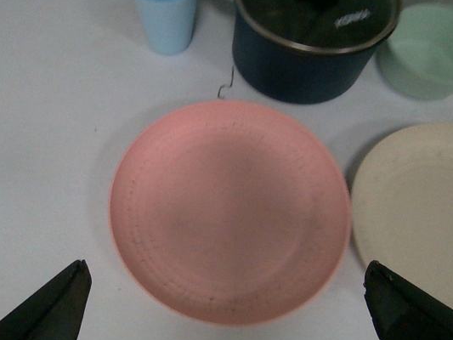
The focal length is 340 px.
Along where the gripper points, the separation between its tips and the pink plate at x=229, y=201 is 0.24 m.
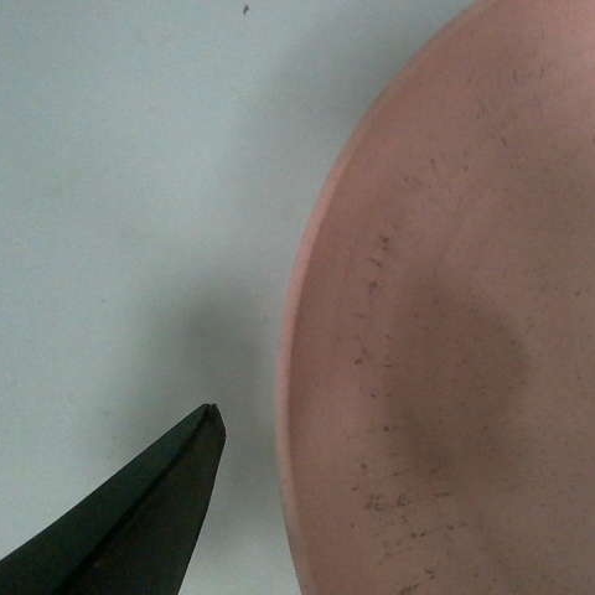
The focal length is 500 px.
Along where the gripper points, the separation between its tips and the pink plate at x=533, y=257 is 0.05 m.
